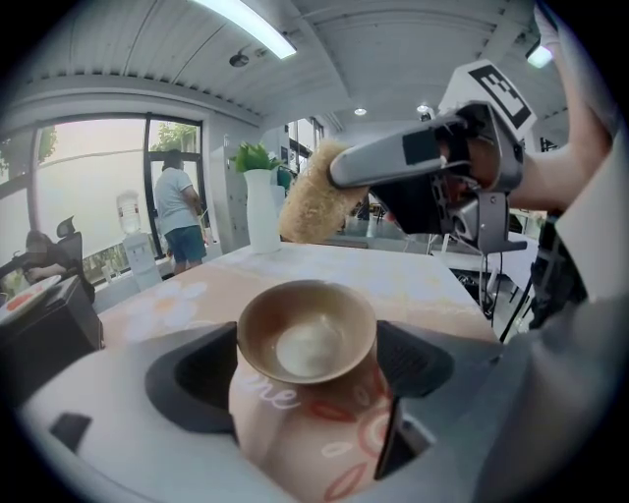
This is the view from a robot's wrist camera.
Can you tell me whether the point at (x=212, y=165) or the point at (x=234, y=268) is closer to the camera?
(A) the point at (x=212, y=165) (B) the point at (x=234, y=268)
B
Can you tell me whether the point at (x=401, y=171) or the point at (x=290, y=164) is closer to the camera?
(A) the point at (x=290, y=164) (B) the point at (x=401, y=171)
B
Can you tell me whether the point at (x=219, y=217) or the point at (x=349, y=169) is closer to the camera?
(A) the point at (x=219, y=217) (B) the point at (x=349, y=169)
B
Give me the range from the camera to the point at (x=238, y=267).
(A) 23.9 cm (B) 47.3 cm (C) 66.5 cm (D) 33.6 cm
D
